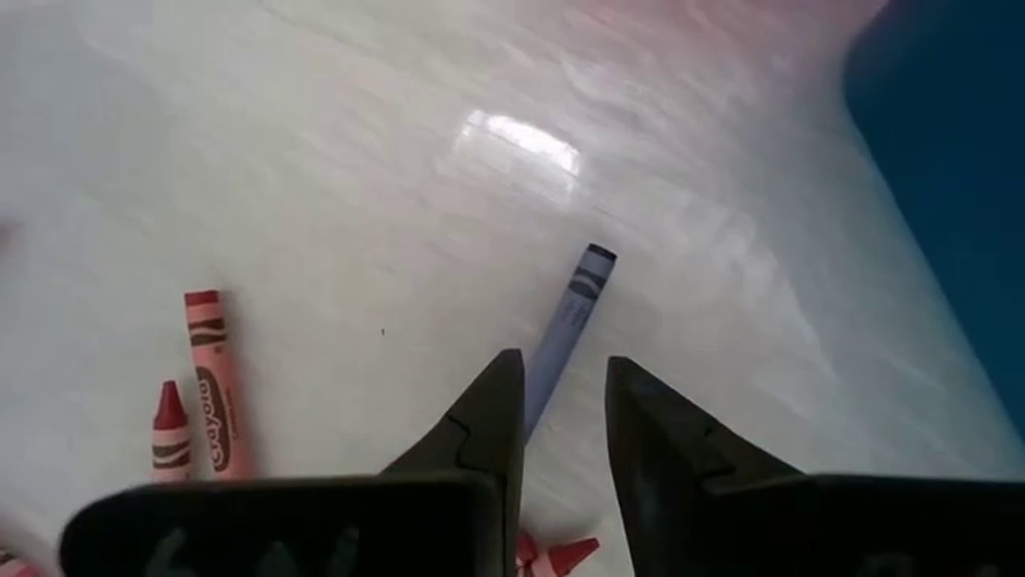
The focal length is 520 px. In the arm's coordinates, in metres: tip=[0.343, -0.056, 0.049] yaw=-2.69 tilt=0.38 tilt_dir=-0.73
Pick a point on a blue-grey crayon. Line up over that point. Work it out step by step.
Blue-grey crayon: at (570, 321)
Going straight down, the gripper lands at: (571, 358)
Gap right in the image ~ 0.000 m
Gap up in the image ~ 0.009 m
Image right, in the arm's axes = (cos(yaw), sin(yaw)) = (cos(-2.69), sin(-2.69)) = (-0.900, -0.436)
Image up, in the arm's axes = (-sin(yaw), cos(yaw)) = (0.436, -0.900)
Move = gap right * image right + gap up * image up = 0.000 * (-0.900, -0.436) + 0.009 * (0.436, -0.900) = (0.004, -0.008) m
Target = tip + move = (0.343, -0.056) + (0.004, -0.008) = (0.347, -0.064) m
Length of the move = sqrt(0.004**2 + (-0.008)**2) = 0.009 m
Lined up already (within 0.02 m)? 0.009 < 0.02, so yes
